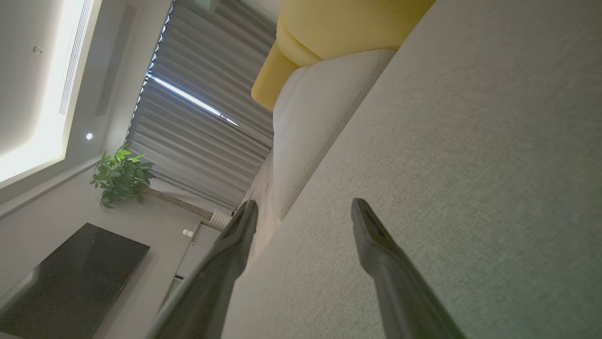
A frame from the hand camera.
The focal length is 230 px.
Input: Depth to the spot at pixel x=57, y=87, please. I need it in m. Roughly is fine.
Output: About 2.44 m.
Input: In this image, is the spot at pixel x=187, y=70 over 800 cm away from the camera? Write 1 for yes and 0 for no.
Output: 0
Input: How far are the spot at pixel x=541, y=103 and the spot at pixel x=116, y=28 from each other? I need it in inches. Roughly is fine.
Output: Approximately 151 in.
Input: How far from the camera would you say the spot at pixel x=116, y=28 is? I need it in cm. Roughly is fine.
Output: About 260 cm from the camera.
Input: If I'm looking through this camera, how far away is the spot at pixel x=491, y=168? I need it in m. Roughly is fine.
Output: It's roughly 0.16 m from the lens.
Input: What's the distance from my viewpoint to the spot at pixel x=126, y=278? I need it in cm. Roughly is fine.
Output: Roughly 227 cm.
